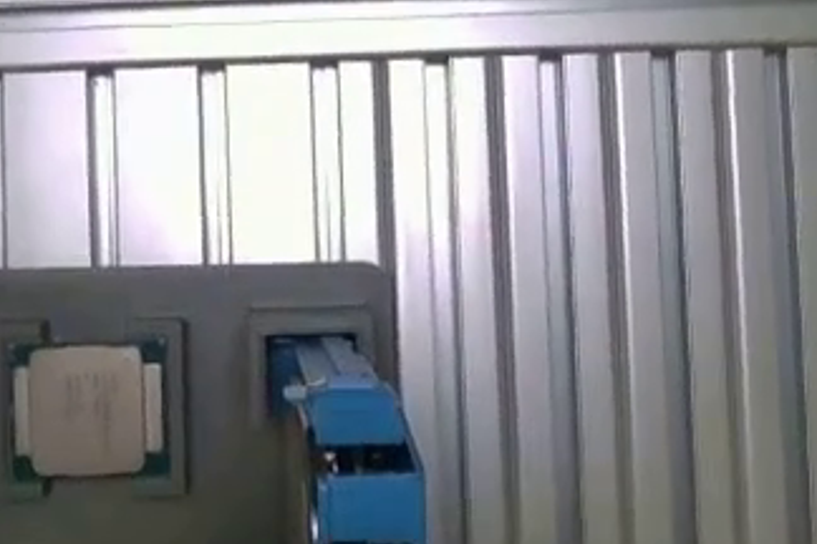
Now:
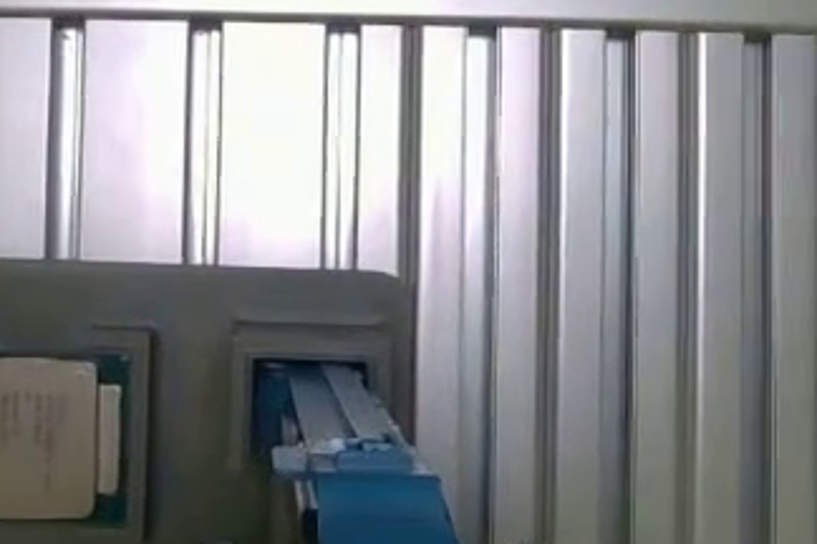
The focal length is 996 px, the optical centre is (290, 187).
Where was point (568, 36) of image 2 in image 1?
[507, 62]
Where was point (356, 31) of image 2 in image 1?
[335, 67]
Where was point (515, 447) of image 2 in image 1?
[482, 399]
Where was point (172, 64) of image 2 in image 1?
[186, 102]
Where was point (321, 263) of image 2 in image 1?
[316, 257]
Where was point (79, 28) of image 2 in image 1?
[108, 76]
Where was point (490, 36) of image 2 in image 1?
[444, 65]
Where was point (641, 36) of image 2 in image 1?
[568, 58]
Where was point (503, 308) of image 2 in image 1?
[466, 287]
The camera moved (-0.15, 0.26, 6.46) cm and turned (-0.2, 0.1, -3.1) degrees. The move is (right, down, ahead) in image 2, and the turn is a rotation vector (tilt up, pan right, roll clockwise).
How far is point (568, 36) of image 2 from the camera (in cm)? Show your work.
Match in image 1: (507, 62)
Lens distortion: small
Corrected for the turn = (507, 62) rotated by (0.2, -0.1, 3.1) degrees = (512, 70)
Shift in x = 512 - 568 = -56 px
Pixels from centre = 512 - 290 = 222 px
Depth = (focal length · move right - pixels from centre · move ahead) / shift = (996 · (-0.15) - 222 · 6.46) / (-56) = (-149.4 - 1434.12) / (-56) = -1583.52 / (-56) = 28.3 cm
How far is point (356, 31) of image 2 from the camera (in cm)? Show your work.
Match in image 1: (335, 67)
Lens distortion: small
Corrected for the turn = (335, 67) rotated by (0.2, -0.1, 3.1) degrees = (340, 66)
Shift in y = 66 - 31 = 35 px
Pixels from centre = 66 - 187 = -121 px
Depth = (focal length · move down - pixels from centre · move ahead) / shift = (996 · 0.26 - (-121) · 6.46) / 35 = (258.96 - (-781.66)) / 35 = 1040.62 / 35 = 29.7 cm
